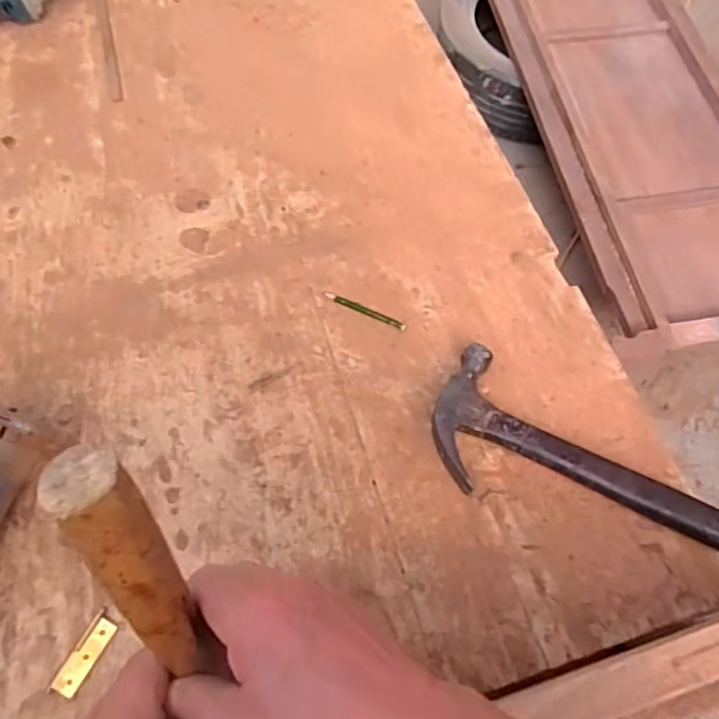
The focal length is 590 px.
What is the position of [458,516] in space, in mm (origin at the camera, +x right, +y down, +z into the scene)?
(88, 139, 535)

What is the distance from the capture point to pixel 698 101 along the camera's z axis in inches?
56.06

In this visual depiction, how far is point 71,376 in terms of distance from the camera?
1.959 ft

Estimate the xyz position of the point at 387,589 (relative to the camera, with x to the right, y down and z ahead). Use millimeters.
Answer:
(24, 196, 516)

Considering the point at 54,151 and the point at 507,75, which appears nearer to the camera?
the point at 54,151

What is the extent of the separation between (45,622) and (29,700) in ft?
0.186

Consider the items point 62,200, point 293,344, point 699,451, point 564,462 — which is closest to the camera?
point 564,462

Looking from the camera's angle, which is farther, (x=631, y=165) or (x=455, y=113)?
(x=631, y=165)

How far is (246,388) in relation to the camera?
0.588 m

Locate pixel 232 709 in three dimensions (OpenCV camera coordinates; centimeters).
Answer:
(-5.2, 14.4, 25.1)

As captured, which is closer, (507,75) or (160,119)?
(160,119)

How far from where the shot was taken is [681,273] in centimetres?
126.1

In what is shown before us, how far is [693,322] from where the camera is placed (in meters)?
1.166

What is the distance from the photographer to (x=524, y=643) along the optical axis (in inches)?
19.51

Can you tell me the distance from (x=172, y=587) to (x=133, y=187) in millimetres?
585

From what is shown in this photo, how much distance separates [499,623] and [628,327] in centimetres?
85.2

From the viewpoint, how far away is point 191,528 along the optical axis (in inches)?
21.10

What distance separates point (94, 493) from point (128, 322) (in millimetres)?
461

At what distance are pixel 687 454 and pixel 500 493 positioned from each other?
92.9 cm

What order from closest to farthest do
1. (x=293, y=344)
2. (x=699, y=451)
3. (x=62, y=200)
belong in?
(x=293, y=344)
(x=62, y=200)
(x=699, y=451)

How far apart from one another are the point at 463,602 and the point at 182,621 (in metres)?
0.316

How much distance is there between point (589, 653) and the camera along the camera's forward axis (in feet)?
1.612

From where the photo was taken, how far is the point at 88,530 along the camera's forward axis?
0.197 meters
